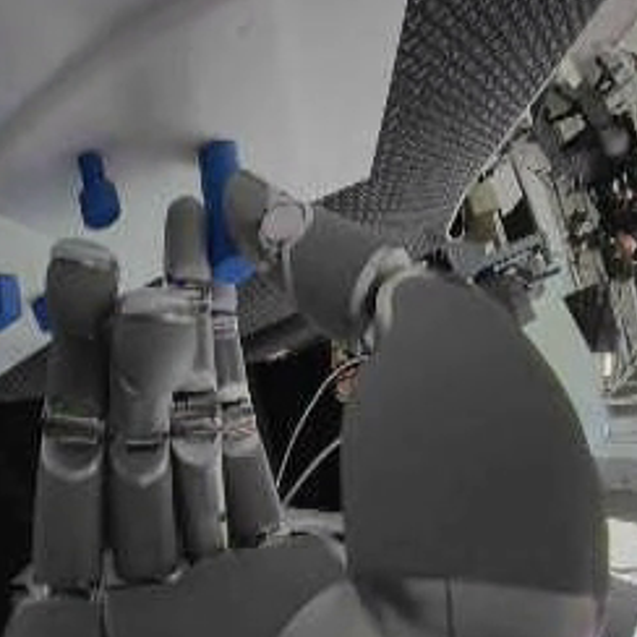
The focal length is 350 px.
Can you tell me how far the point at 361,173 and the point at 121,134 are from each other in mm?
156

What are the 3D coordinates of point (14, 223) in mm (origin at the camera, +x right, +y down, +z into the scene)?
(-122, -33, 106)

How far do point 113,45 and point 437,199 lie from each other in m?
0.335

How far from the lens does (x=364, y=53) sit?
4.82 inches

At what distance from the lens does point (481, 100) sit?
19.6 centimetres

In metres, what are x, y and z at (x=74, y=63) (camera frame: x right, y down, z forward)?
(-0.065, -0.057, 0.071)

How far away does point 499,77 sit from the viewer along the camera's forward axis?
177 mm

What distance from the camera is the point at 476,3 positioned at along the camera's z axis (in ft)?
0.391

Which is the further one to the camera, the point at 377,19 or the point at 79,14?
the point at 377,19

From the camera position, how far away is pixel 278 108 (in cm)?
13.3

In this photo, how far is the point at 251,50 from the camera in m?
0.100

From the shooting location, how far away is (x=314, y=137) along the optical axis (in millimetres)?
164

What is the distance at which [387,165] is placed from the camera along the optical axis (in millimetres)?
240

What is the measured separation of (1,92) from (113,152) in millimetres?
43

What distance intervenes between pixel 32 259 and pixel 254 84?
0.122 metres

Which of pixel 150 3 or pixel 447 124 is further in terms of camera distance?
pixel 447 124

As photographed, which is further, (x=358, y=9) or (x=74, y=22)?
(x=358, y=9)
